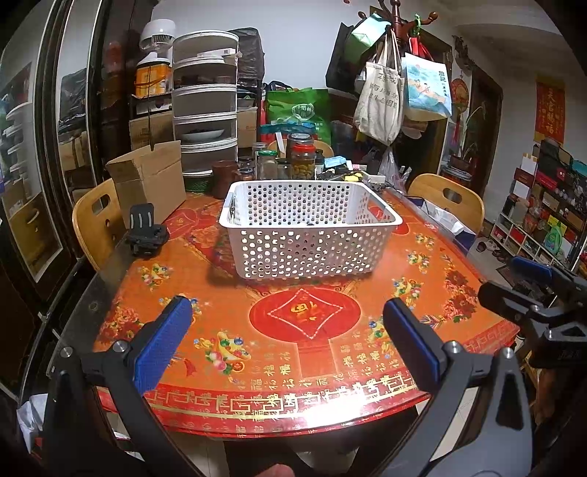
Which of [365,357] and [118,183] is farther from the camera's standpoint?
[118,183]

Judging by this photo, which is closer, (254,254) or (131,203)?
(254,254)

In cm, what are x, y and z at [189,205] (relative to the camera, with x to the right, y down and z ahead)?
(-31.0, -8.4, 65.7)

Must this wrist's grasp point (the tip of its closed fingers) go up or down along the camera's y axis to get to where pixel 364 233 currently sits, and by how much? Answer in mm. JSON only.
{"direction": "up", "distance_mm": 34}

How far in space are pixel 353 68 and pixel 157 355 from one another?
1273 mm

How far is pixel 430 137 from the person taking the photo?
1116mm

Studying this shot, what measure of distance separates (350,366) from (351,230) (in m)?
0.202

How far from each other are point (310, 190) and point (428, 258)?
13.18 inches

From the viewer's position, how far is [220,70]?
23.56 inches

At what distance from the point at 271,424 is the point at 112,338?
0.896ft

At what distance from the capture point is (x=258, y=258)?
354 mm

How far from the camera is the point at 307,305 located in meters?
0.356

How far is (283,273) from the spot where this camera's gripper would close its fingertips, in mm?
252

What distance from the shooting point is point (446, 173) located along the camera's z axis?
185.4 centimetres

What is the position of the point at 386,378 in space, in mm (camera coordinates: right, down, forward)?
(134, 199, 240)

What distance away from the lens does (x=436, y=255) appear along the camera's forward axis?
483 millimetres

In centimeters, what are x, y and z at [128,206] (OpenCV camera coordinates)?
(-41.3, -6.9, 47.6)

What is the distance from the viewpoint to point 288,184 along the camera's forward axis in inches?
19.75

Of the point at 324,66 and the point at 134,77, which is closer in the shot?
the point at 134,77

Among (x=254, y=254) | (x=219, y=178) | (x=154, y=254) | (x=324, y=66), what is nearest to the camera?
(x=254, y=254)

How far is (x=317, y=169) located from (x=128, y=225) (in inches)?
27.89

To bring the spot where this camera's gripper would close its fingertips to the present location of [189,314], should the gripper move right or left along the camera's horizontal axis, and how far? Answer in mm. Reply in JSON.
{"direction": "left", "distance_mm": 52}

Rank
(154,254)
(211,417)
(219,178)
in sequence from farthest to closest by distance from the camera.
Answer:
(219,178)
(154,254)
(211,417)

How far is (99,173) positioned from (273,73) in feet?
4.091

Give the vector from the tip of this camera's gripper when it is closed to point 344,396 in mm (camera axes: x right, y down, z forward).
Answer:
(71, 172, 92)

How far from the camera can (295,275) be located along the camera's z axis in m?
0.389

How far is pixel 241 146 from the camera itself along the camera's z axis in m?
1.135
